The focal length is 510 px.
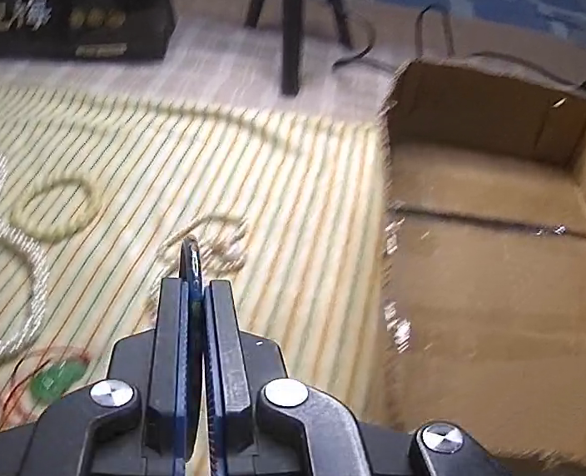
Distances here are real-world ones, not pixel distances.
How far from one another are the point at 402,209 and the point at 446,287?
0.198 feet

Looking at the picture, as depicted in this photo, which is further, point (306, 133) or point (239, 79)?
point (239, 79)

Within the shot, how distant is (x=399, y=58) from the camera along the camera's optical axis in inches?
18.12

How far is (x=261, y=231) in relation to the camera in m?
0.299

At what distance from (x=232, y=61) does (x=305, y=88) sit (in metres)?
0.074

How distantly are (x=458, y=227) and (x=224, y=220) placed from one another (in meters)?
0.144

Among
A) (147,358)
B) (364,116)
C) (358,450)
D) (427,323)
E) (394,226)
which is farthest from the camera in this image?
(364,116)

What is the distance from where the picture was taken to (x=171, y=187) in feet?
1.039

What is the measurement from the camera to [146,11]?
0.393 m

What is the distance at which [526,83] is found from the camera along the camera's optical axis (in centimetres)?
32.7

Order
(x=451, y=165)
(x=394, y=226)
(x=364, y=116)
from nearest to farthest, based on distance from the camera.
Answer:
(x=394, y=226) < (x=451, y=165) < (x=364, y=116)

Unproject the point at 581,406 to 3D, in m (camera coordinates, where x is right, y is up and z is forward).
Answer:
(0.153, -0.091, 0.228)

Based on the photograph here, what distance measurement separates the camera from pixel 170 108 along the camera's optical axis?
364 mm

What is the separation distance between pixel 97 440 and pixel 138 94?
362 mm

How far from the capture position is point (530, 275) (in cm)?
28.7

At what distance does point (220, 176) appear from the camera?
328mm

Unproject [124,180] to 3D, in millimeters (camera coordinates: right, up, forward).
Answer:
(-108, 36, 317)

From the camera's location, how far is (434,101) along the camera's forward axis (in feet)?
1.129

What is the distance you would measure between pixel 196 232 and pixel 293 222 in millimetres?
58

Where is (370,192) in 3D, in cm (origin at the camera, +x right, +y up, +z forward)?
(5.1, 2.8, 33.0)

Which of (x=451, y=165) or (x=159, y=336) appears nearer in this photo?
(x=159, y=336)

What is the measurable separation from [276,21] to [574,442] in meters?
0.460

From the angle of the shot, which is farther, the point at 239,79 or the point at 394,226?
the point at 239,79
